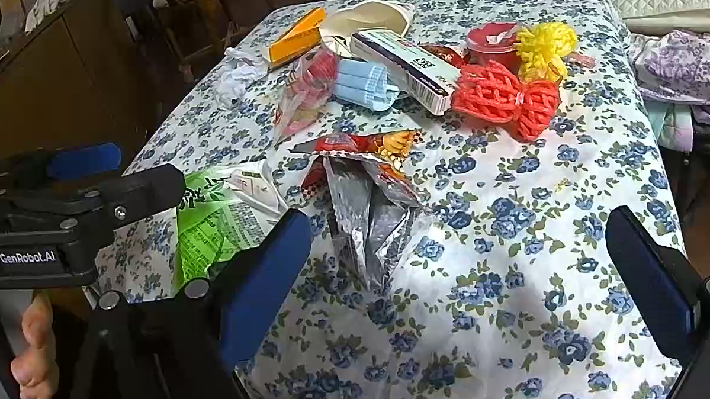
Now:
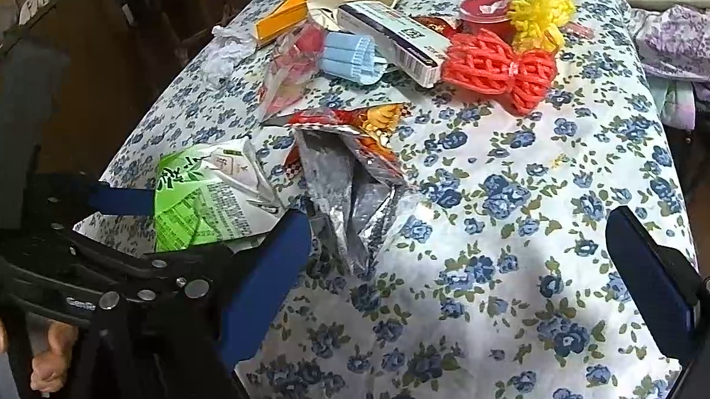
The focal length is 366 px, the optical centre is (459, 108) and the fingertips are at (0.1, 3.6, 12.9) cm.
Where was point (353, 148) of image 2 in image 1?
[374, 174]
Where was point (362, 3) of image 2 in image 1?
[374, 32]
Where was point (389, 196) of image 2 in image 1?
[404, 217]
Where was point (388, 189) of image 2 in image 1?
[404, 211]
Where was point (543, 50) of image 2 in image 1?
[547, 80]
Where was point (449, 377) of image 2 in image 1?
[460, 384]
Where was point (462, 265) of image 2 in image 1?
[472, 281]
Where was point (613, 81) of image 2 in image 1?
[612, 109]
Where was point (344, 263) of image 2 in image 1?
[362, 280]
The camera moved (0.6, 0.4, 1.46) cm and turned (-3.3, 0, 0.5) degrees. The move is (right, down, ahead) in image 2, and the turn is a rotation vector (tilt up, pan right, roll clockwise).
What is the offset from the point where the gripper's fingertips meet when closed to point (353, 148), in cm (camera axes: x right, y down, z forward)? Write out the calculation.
Match in image 1: (374, 174)
Lens distortion: small
Without the rotation = (374, 174) rotated by (3.3, 0, -0.5) degrees = (375, 153)
Disparity in x = 375 − 353 = 22 px
Pixels from centre = 375 − 459 = -84 px
Depth = (focal length × move right − pixels from centre × move ahead) ÷ disparity = (366 × 0.6 − (-84) × 1.46) ÷ 22 = (219.6 − (-122.64)) ÷ 22 = 342.24 ÷ 22 = 15.6 cm
Right of the camera ≈ -4.7 cm
Down from the camera ≈ 1.8 cm
From the fingertips = (right, down, depth) − fingertips = (-4.7, 1.8, 15.6) − (0.1, 3.6, 12.9) = (-4.8, -1.8, 2.7) cm
Would closing now pinch that exact spot? no
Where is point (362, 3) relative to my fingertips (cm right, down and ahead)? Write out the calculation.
Match in image 1: (374, 32)
Lens distortion: too large to triangulate
Depth by eye ≈ 27.5 cm
Right of the camera ≈ -7.7 cm
Down from the camera ≈ -8.3 cm
From the fingertips = (right, down, depth) − fingertips = (-7.7, -8.3, 27.5) − (0.1, 3.6, 12.9) = (-7.8, -11.9, 14.6) cm
Would closing now pinch that exact spot? no
